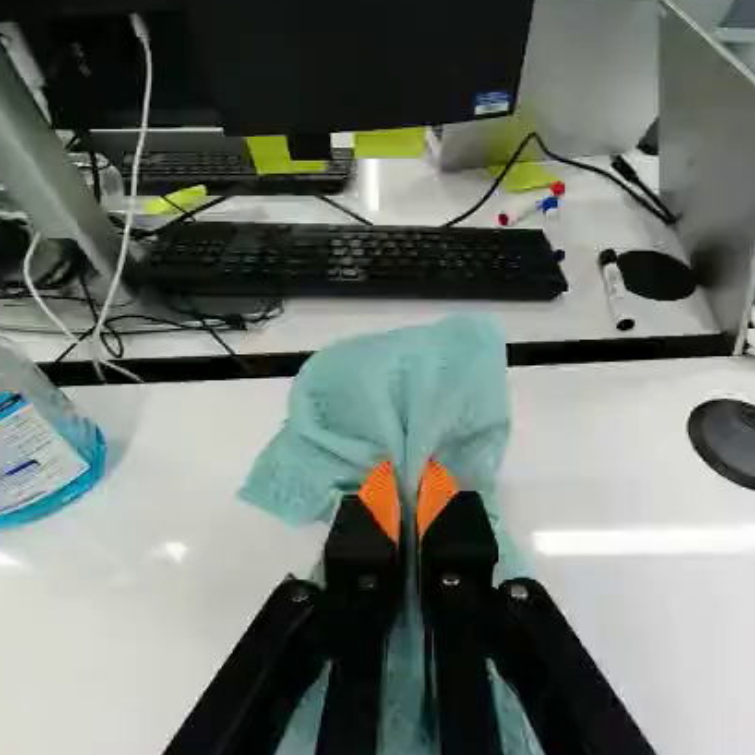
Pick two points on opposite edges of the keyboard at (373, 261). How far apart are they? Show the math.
Real span ~ 43.0 cm
Edge pixels: (145, 257), (558, 266)
Apparent span = sqrt((558 - 145)**2 + (266 - 257)**2) = 413 px
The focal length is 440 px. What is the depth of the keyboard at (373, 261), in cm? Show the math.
Distance from the camera = focal length * real span / apparent span = 440 * 43.0 / 413 = 45.8 cm
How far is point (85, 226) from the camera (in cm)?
38.1
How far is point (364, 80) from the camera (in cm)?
38.2
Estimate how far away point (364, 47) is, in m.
0.364
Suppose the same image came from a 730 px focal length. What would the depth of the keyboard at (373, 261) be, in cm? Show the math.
Distance from the camera = focal length * real span / apparent span = 730 * 43.0 / 413 = 76.0 cm
